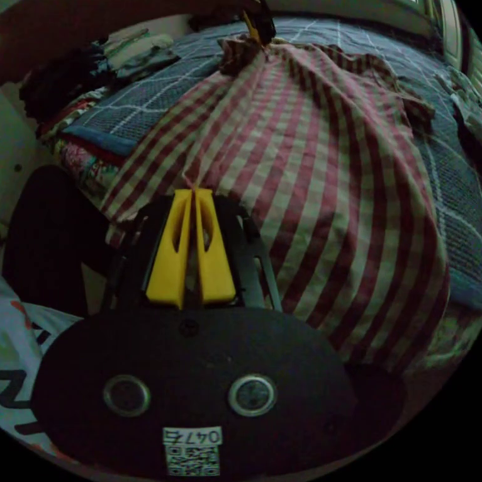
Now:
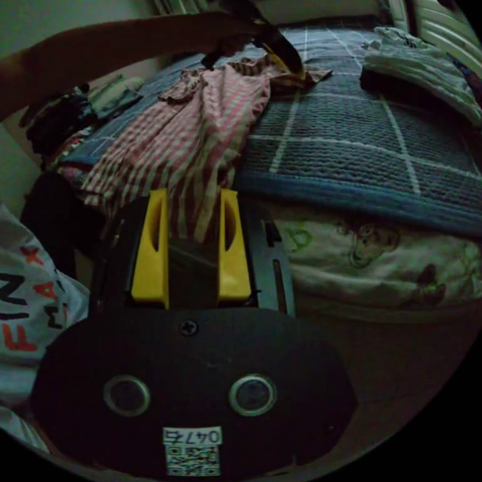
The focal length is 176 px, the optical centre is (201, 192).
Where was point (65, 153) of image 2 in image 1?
[68, 120]
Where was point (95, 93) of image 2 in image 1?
[114, 47]
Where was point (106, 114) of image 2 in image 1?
[129, 74]
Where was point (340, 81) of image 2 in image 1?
[444, 126]
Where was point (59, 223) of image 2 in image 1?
[61, 240]
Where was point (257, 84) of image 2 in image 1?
[380, 94]
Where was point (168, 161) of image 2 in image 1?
[328, 209]
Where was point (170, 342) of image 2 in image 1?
on the gripper
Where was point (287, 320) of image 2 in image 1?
on the gripper
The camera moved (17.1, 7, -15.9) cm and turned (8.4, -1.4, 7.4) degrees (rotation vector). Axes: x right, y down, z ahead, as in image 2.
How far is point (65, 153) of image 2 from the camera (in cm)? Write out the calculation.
Same point in image 1: (68, 120)
Lens distortion: too large to triangulate
Depth by eye: about 67.8 cm
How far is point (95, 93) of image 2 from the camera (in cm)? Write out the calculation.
Same point in image 1: (114, 47)
Lens distortion: too large to triangulate
Depth by eye: about 94.2 cm
